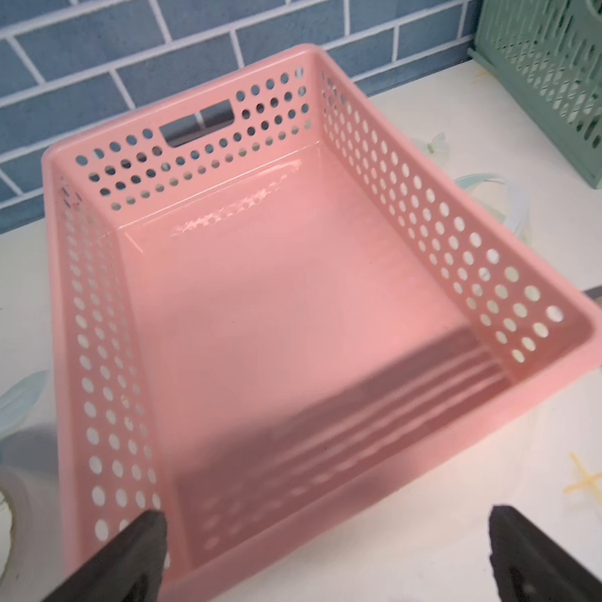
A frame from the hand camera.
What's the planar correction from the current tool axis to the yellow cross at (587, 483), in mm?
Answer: 150mm right / 84mm down
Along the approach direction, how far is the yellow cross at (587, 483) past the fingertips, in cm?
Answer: Approximately 7.1cm
